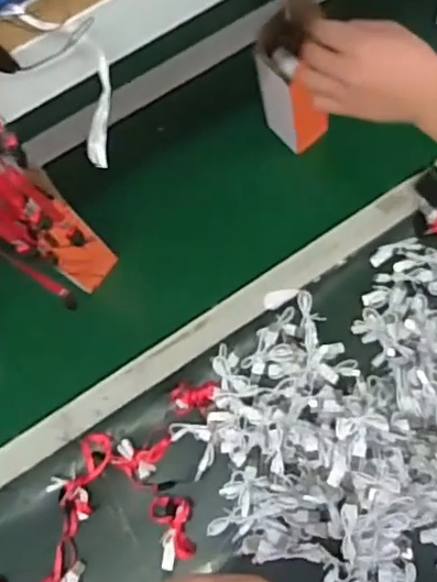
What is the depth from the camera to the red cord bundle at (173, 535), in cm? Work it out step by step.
Opposite edges: (165, 494), (171, 572)
Actual size across the view ≈ 8.7 cm
Apparent size = √((171 - 165)² + (572 - 494)²) = 78 px
Focal length ≈ 630 px
Depth = focal length × actual size / apparent size = 630 × 8.7 / 78 = 70.3 cm
